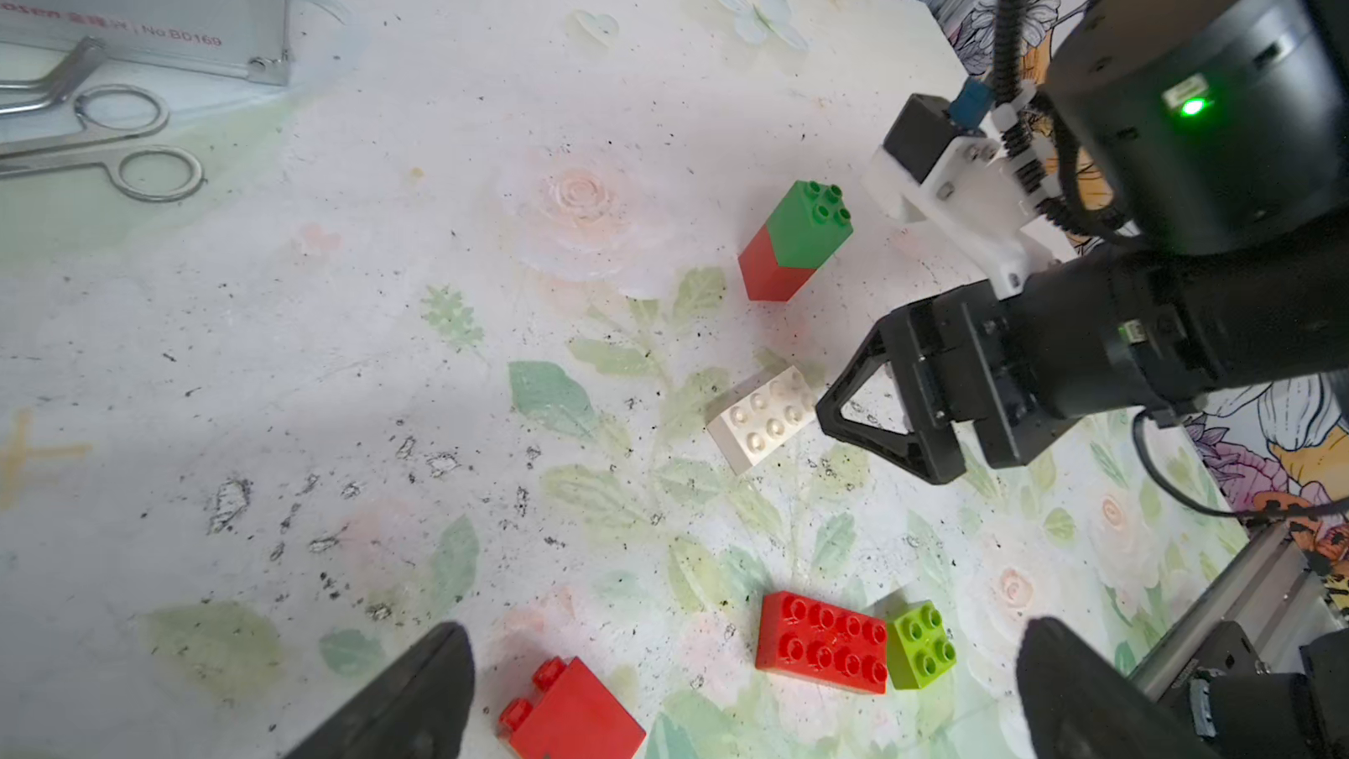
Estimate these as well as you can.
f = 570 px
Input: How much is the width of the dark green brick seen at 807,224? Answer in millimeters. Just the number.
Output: 54
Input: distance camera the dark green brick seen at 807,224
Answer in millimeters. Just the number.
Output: 326
